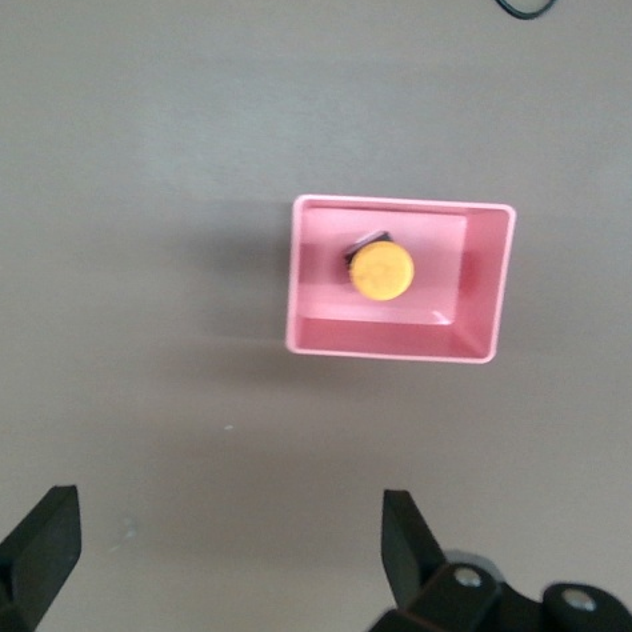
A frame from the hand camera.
The camera is staying still. Which way should the pink box at 480,280 move so it's centred from side to side in the photo?
left

Given a 0.079 meters finger opening, is the yellow button narrow enough?
yes

quick one: does the yellow button move right or left to get to the pink box at 480,280?
right

